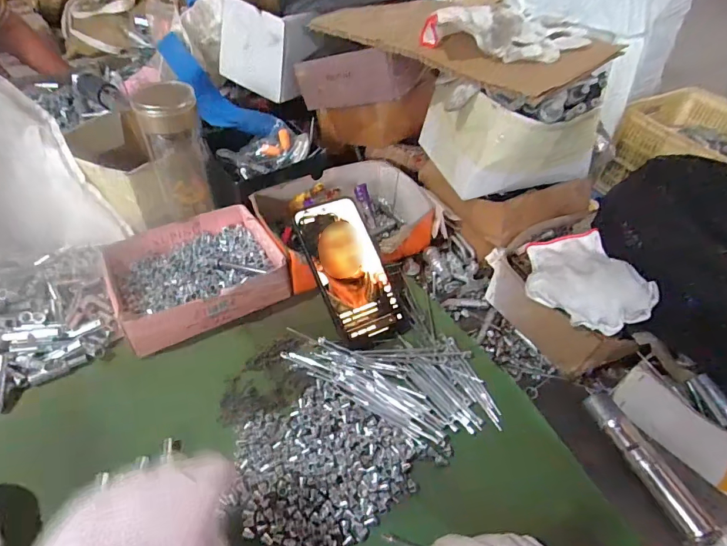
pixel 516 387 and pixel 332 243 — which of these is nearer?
pixel 516 387

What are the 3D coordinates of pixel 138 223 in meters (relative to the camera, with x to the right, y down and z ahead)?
(-0.290, -0.063, 0.549)

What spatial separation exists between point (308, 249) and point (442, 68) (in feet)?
0.718

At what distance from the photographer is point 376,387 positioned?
1.368 feet

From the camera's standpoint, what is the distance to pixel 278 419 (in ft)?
1.278

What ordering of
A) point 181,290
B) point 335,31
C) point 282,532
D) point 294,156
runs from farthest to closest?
point 294,156, point 335,31, point 181,290, point 282,532

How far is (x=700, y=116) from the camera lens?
4.682 ft

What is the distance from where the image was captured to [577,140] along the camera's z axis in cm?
44.5

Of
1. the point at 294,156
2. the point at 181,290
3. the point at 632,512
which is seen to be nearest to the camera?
the point at 632,512

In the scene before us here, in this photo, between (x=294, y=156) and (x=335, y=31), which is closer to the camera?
(x=335, y=31)

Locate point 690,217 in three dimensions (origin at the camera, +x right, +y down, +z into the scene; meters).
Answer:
(0.299, -0.049, 0.430)

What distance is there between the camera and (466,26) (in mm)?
425

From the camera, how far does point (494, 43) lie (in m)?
0.423

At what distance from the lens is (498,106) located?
409 mm

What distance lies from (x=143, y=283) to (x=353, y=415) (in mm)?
279

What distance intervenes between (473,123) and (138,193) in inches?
15.23

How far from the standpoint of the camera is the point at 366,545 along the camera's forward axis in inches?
12.53

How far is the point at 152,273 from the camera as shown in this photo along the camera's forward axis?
1.612 feet

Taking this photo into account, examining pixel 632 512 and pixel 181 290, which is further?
pixel 181 290

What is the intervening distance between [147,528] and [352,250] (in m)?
0.327

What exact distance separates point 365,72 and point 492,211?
21.0 cm

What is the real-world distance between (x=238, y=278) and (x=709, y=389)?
0.438m

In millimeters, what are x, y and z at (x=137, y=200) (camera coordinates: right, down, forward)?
(-278, -88, 525)
